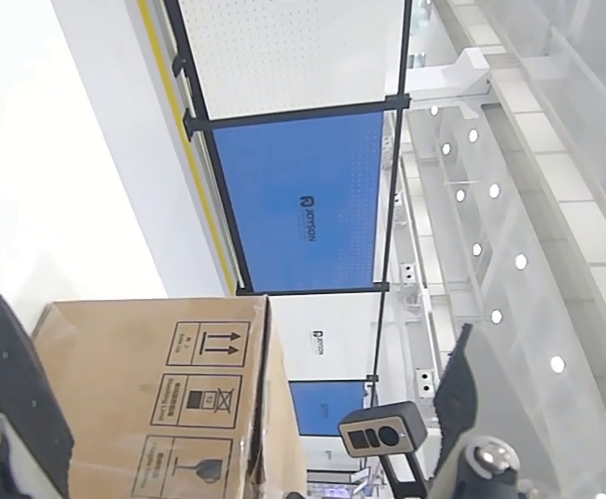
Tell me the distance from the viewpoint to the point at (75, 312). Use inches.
10.7 inches

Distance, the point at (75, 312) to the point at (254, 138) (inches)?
91.8 inches

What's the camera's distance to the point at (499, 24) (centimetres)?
733.2 centimetres

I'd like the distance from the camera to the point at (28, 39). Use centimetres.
30.3 centimetres

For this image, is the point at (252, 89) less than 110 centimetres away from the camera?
No

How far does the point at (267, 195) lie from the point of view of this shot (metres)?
2.764 metres

